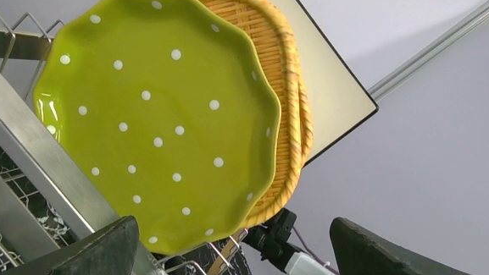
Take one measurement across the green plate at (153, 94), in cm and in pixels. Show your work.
Actual size ≈ 18.4 cm
Opposite edges: (89, 11), (251, 207)
Size in pixels = √((251 − 89)² + (207 − 11)²) = 254 px
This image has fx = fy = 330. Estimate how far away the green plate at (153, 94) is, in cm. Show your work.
Distance from the camera = focal length × actual size ÷ size in pixels = 330 × 18.4 ÷ 254 = 23.9 cm
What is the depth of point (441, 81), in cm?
84.9
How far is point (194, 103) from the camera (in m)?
0.249
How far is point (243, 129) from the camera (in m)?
0.246
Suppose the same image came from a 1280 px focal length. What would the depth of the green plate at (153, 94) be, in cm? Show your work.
Distance from the camera = focal length × actual size ÷ size in pixels = 1280 × 18.4 ÷ 254 = 92.7 cm
